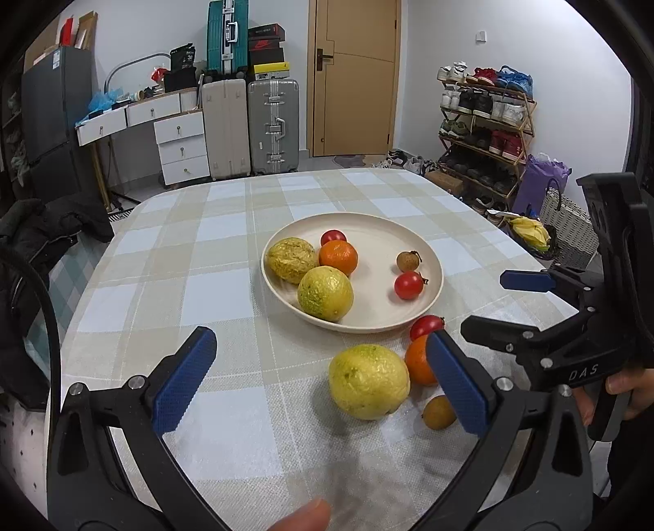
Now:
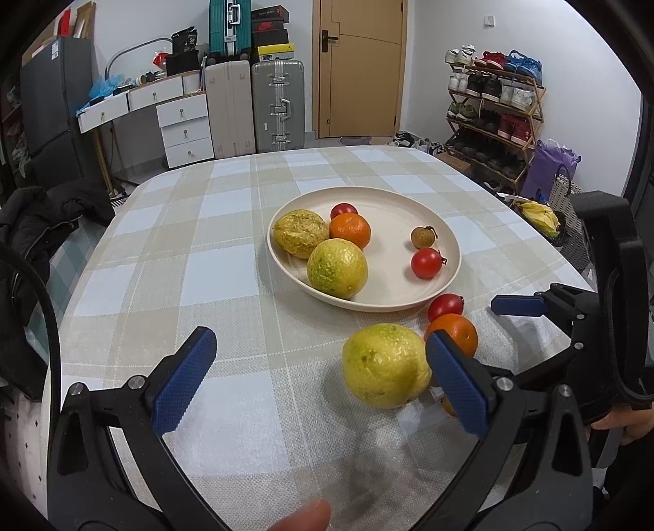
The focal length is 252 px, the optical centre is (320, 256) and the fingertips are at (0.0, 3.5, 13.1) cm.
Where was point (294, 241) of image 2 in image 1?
[286, 268]
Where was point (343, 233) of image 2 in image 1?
[332, 260]
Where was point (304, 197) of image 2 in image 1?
[296, 223]
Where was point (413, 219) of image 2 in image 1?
[399, 244]
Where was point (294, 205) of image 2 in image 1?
[286, 231]
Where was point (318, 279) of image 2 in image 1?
[307, 304]
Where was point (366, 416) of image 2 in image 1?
[351, 426]
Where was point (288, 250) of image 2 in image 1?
[280, 275]
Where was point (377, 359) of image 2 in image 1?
[358, 376]
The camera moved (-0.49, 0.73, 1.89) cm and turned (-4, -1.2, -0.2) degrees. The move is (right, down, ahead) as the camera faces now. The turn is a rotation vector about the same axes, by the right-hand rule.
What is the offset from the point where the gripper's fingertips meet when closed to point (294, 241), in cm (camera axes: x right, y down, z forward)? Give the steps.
Same point in image 1: (286, 268)
Lens distortion: small
Corrected for the turn = (286, 268) rotated by (4, 1.2, 0.2) degrees = (291, 250)
Shift in y = 250 - 241 = 9 px, too small to triangulate
Estimated depth ≈ 22.4 cm
Right of the camera = (x - centre x) * depth / focal length = (294 - 320) * 22.4 / 252 = -2.3 cm
Down from the camera = (y - centre y) * depth / focal length = (241 - 256) * 22.4 / 252 = -1.3 cm
From the fingertips = (right, down, depth) - fingertips = (-2.3, -1.3, 22.4) - (0.0, 3.5, 13.1) = (-2.3, -4.8, 9.3) cm
Would the fingertips close on that exact spot? no
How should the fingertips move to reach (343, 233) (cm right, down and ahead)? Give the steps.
Same point in image 1: (332, 260)
Lens distortion: small
Corrected for the turn = (332, 260) rotated by (4, 1.2, 0.2) degrees = (337, 242)
Shift in y = 242 - 233 = 9 px, too small to triangulate
Estimated depth ≈ 23.9 cm
Right of the camera = (x - centre x) * depth / focal length = (343 - 320) * 23.9 / 252 = 2.2 cm
Down from the camera = (y - centre y) * depth / focal length = (233 - 256) * 23.9 / 252 = -2.2 cm
From the fingertips = (right, down, depth) - fingertips = (2.2, -2.2, 23.9) - (0.0, 3.5, 13.1) = (2.2, -5.7, 10.8) cm
Would the fingertips close on that exact spot? no
